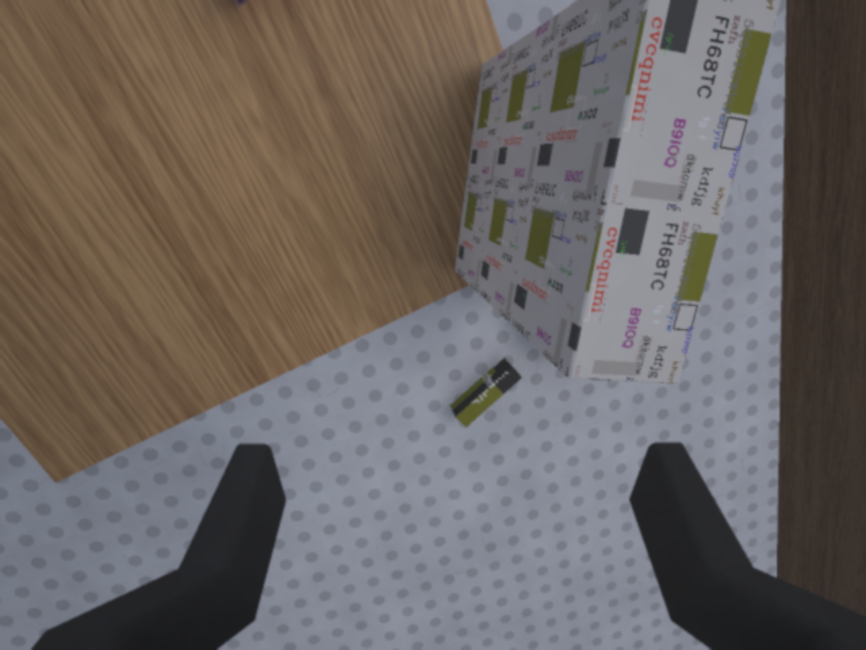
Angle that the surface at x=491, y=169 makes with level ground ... 90°
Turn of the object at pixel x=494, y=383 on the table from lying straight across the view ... 42°
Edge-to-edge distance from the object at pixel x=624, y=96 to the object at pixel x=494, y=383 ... 61mm
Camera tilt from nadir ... 20°
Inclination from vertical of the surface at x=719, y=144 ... 90°
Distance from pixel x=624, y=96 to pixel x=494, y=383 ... 242mm
